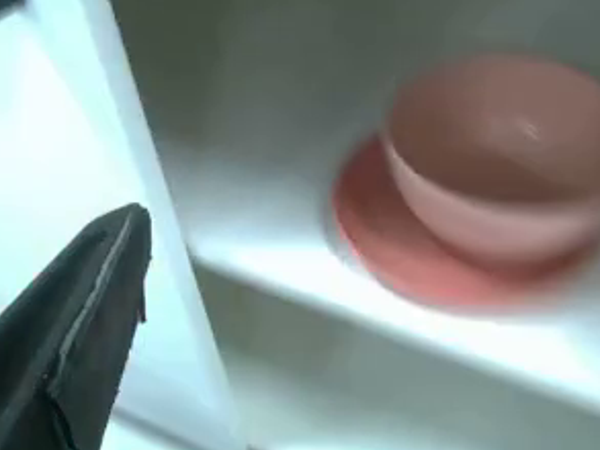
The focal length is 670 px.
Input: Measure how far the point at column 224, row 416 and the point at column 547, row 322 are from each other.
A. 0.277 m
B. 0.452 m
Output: A
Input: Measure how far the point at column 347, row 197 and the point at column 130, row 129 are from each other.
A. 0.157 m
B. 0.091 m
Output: A
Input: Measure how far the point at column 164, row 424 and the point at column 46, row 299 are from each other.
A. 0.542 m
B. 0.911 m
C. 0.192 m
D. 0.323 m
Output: A
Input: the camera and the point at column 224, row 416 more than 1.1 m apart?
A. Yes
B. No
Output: B
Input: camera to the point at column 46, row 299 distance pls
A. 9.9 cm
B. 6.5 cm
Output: A
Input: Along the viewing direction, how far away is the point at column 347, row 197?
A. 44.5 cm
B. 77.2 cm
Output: A
